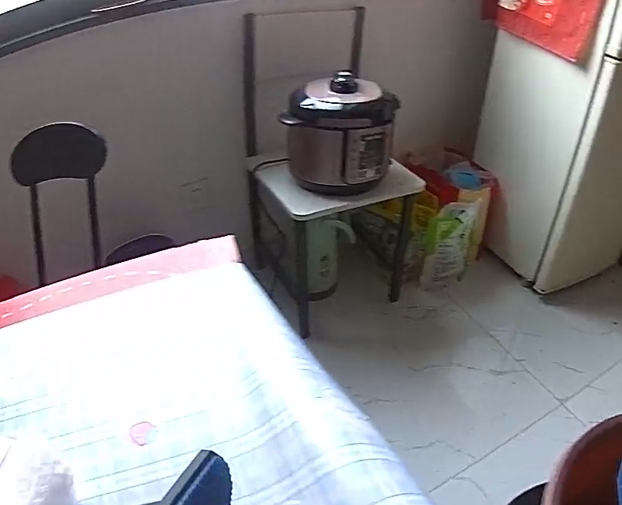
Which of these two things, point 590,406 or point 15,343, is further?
point 590,406

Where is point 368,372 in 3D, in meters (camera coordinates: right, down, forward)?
(0.157, 0.332, 1.313)

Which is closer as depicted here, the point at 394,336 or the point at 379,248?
the point at 394,336

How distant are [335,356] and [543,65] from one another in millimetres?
1060

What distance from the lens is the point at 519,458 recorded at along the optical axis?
3.467 ft

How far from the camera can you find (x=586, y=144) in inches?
46.72

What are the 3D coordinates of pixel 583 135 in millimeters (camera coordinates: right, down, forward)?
(744, -358, 1194)

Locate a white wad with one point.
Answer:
(9, 502)

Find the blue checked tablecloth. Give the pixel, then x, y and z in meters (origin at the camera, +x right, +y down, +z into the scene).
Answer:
(127, 368), at (-0.173, 0.099, 0.417)

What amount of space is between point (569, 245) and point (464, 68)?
73.2 cm

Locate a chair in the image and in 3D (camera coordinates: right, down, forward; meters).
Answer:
(60, 154), at (-0.516, -0.209, 0.878)

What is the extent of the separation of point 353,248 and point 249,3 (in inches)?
36.92

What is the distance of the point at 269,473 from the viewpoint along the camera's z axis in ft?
1.063

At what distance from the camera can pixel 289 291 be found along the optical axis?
56.76 inches

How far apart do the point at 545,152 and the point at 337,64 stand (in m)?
0.692

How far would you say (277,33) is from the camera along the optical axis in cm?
128.0

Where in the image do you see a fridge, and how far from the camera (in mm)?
[592, 85], 1115 mm

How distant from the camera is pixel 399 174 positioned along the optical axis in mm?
1341

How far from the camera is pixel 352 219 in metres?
1.664

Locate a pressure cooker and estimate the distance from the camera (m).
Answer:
(340, 140), 1.118 m

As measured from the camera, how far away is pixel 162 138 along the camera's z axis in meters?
1.314

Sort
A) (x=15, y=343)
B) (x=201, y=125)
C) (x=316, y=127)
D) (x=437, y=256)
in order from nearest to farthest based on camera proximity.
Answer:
(x=15, y=343), (x=316, y=127), (x=201, y=125), (x=437, y=256)
